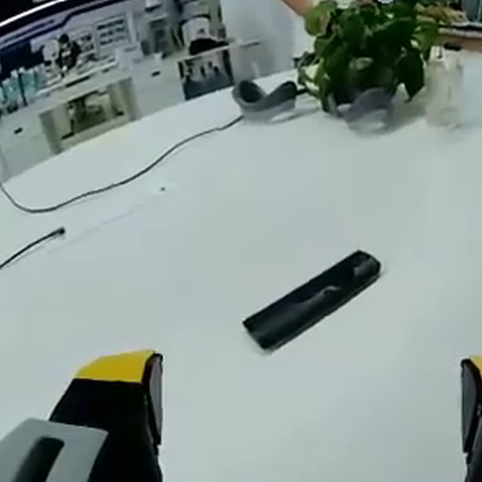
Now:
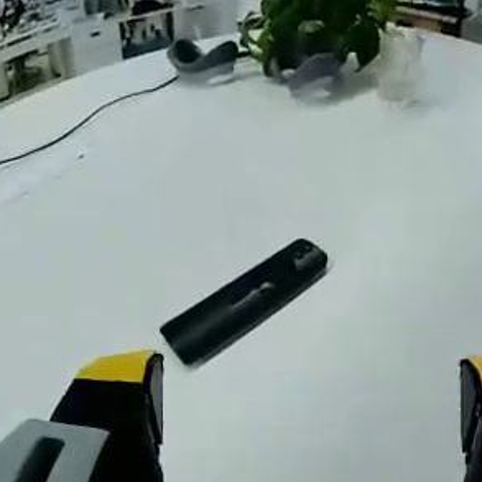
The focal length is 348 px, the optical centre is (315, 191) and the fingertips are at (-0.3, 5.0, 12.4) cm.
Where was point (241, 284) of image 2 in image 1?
[309, 287]
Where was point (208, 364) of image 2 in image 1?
[279, 350]
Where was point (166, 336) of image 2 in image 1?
[249, 327]
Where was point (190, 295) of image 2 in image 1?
[267, 297]
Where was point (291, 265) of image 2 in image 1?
[351, 272]
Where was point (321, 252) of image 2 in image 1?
[376, 261]
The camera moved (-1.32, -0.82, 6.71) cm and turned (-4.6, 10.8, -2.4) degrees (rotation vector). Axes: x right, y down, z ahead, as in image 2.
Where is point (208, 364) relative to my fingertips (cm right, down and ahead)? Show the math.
Match in image 1: (279, 350)
Lens distortion: too large to triangulate
Depth ≈ 21.8 cm
Right of the camera ≈ -7.7 cm
Down from the camera ≈ 12.3 cm
Offset = (right, down, depth) − fingertips = (-7.7, 12.3, 21.8) − (-0.3, 5.0, 12.4) = (-7.4, 7.3, 9.4) cm
Between the fingers? no
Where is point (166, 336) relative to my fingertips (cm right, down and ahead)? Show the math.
Match in image 1: (249, 327)
Lens distortion: too large to triangulate
Depth ≈ 22.0 cm
Right of the camera ≈ -10.7 cm
Down from the camera ≈ 10.5 cm
Offset = (right, down, depth) − fingertips = (-10.7, 10.5, 22.0) − (-0.3, 5.0, 12.4) = (-10.4, 5.5, 9.6) cm
Between the fingers? no
